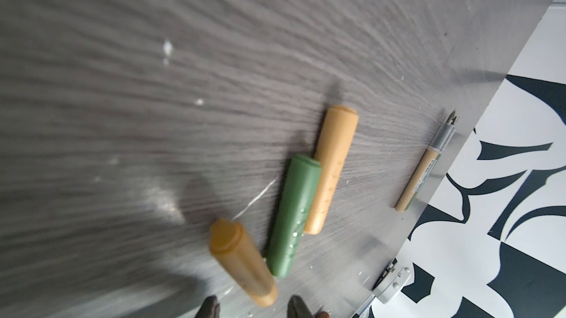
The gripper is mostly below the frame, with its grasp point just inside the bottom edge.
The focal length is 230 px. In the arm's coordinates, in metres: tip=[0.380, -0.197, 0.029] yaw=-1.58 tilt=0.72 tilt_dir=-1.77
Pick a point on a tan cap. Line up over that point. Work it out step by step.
Tan cap: at (331, 168)
Going straight down, the gripper lands at: (226, 283)
Offset right in the image ≈ 0.047 m
Offset up in the image ≈ 0.045 m
Image right, in the arm's axes = (cos(yaw), sin(yaw)) = (cos(-1.58), sin(-1.58)) = (-0.009, -1.000)
Image up, in the arm's axes = (-sin(yaw), cos(yaw)) = (1.000, -0.009)
Move = offset right · image right + offset up · image up = 0.047 · (-0.009, -1.000) + 0.045 · (1.000, -0.009) = (0.045, -0.047) m
Goal = tip + move = (0.380, -0.197) + (0.045, -0.047) = (0.425, -0.244) m
Distance to move = √(0.045² + (-0.047)²) = 0.065 m
Already lined up (within 0.02 m)? 0.065 ≥ 0.02, so no
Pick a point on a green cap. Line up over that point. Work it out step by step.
Green cap: at (293, 214)
Going straight down, the gripper lands at: (226, 283)
Offset right in the image ≈ 0.027 m
Offset up in the image ≈ 0.031 m
Image right, in the arm's axes = (cos(yaw), sin(yaw)) = (cos(-1.58), sin(-1.58)) = (-0.009, -1.000)
Image up, in the arm's axes = (-sin(yaw), cos(yaw)) = (1.000, -0.009)
Move = offset right · image right + offset up · image up = 0.027 · (-0.009, -1.000) + 0.031 · (1.000, -0.009) = (0.031, -0.027) m
Goal = tip + move = (0.380, -0.197) + (0.031, -0.027) = (0.411, -0.224) m
Distance to move = √(0.031² + (-0.027)²) = 0.041 m
Already lined up (within 0.02 m)? 0.041 ≥ 0.02, so no
